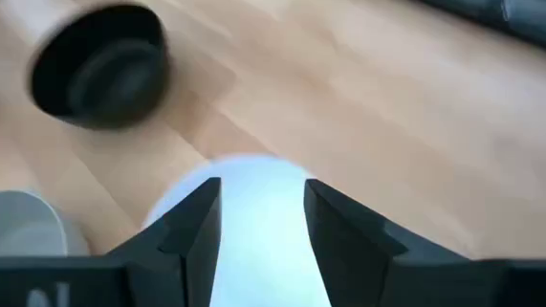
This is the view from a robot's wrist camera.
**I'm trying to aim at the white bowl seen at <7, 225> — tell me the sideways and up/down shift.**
237 mm to the left / 124 mm down

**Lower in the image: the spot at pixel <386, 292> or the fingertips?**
the spot at pixel <386, 292>

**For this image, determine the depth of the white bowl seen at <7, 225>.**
295 mm

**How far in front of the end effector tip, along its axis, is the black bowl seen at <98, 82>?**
289 mm

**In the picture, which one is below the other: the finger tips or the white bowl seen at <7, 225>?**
the white bowl seen at <7, 225>

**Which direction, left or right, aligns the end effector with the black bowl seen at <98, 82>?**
left

